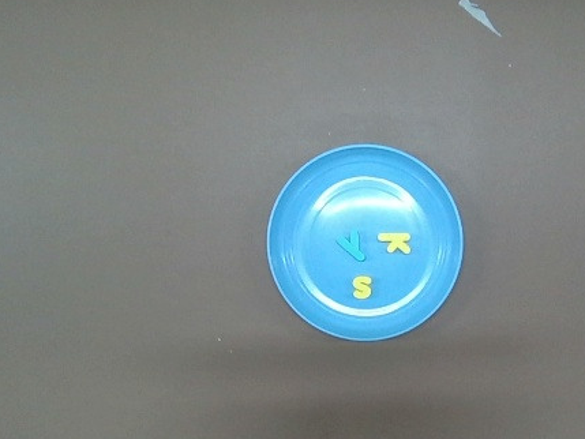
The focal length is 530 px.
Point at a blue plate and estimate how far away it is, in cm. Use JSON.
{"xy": [363, 222], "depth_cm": 54.6}
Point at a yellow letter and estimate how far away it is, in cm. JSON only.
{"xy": [363, 281], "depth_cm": 55.2}
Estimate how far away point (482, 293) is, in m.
0.562
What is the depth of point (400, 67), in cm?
53.6
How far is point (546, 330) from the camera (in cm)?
56.6
